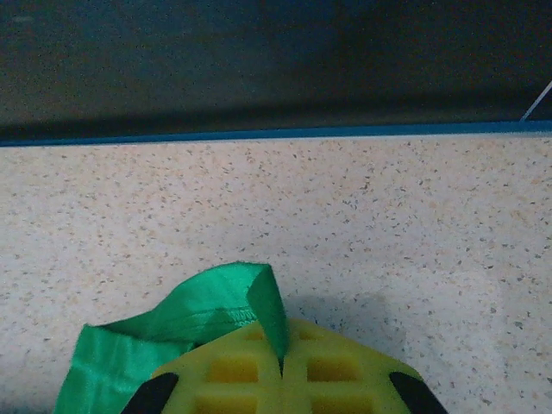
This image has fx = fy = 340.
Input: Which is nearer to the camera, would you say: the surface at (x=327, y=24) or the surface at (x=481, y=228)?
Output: The surface at (x=327, y=24) is closer.
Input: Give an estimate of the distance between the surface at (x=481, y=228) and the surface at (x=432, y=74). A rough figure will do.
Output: They're about 10cm apart.
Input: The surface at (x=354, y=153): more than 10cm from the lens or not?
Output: yes
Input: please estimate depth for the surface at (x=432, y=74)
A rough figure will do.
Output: Approximately 20cm.
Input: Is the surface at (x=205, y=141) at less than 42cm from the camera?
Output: yes
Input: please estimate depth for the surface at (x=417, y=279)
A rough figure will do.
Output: About 21cm.
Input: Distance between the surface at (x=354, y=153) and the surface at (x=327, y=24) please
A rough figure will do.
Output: Estimated: 9cm.
